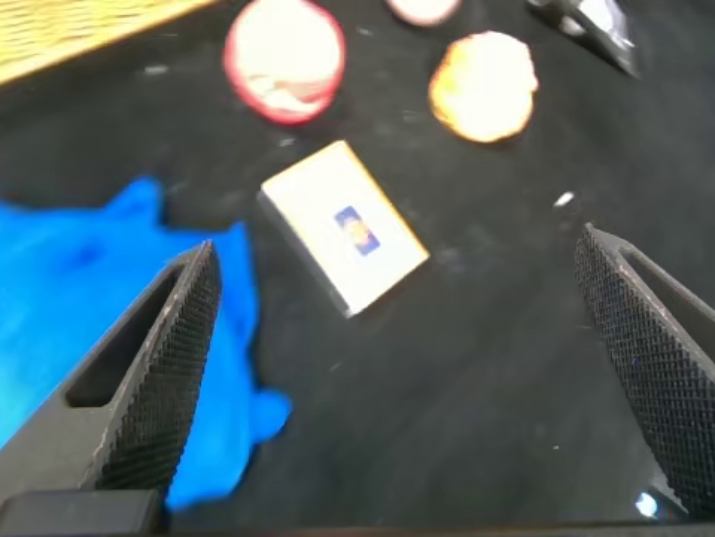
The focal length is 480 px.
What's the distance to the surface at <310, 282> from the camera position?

29.8 centimeters

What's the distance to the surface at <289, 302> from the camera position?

29.0 centimeters

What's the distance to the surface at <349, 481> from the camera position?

27.2 centimeters

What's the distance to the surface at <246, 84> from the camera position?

28.8 centimeters

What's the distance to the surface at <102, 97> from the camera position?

28.6 centimeters

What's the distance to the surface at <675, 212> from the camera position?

43.9 centimeters

